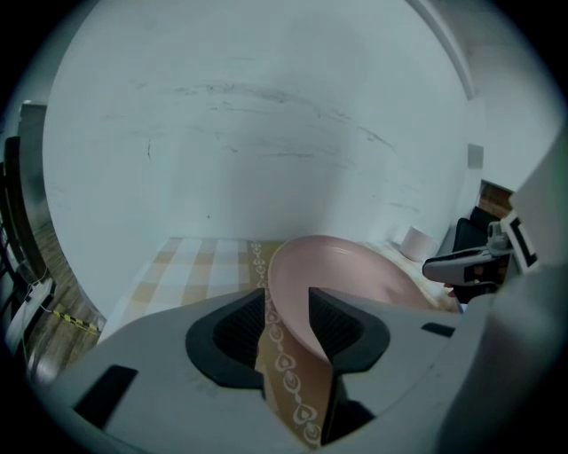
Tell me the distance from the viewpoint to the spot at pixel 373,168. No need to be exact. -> Around 29 centimetres.
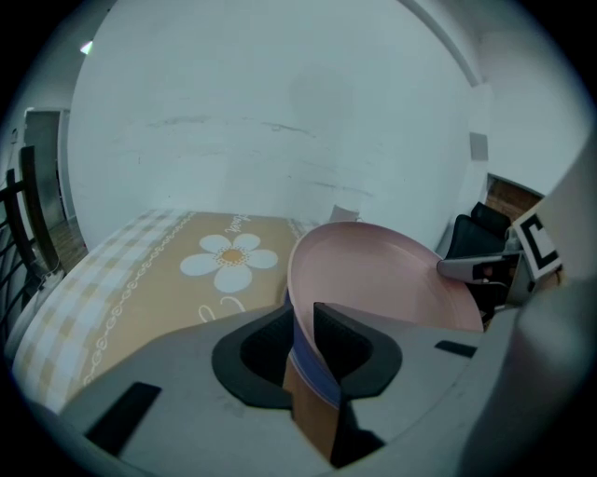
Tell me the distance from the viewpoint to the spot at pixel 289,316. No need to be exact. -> Around 9 centimetres.
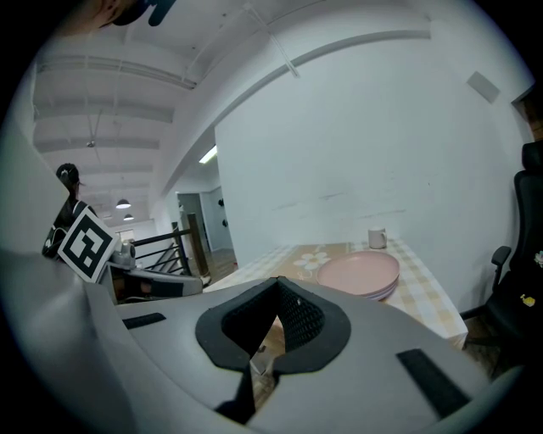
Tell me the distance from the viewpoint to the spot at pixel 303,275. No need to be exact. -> Around 47 centimetres.
